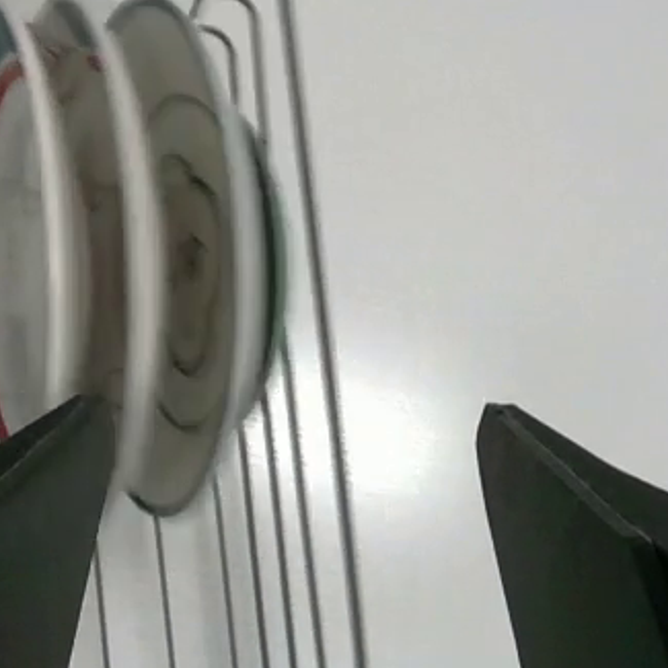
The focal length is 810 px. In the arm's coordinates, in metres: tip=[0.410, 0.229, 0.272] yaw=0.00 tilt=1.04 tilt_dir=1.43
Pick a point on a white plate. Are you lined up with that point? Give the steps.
White plate: pixel (85, 62)
Spot straight below the gripper: (206, 429)
Error right in the picture ≈ -0.042 m
Error up in the picture ≈ 0.114 m
Picture right, in the arm's axes = (cos(yaw), sin(yaw)) = (cos(0.00), sin(0.00)) = (1.000, 0.000)
Picture up, in the arm's axes = (-sin(yaw), cos(yaw)) = (0.000, 1.000)
Move = error right × picture right + error up × picture up = -0.042 × (1.000, 0.000) + 0.114 × (0.000, 1.000) = (-0.042, 0.114) m
Target = tip + move = (0.410, 0.229) + (-0.042, 0.114) = (0.368, 0.343) m
Length of the move = √((-0.042)² + 0.114²) = 0.121 m
Lined up (within 0.02 m)? 0.121 ≥ 0.02, so no
